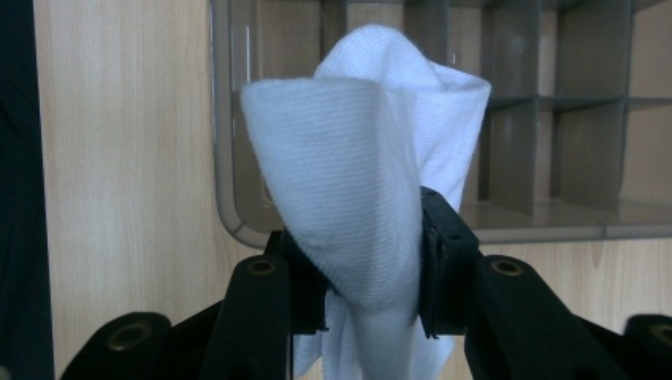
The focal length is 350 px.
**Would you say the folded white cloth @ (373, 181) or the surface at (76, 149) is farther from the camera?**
The surface at (76, 149)

